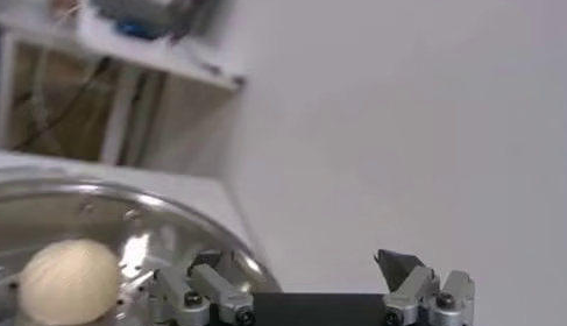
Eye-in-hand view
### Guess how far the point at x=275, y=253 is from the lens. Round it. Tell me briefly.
About 71 centimetres.

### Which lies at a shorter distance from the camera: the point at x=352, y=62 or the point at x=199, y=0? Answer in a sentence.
That would be the point at x=352, y=62.

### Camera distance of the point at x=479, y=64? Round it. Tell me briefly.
42 centimetres from the camera.

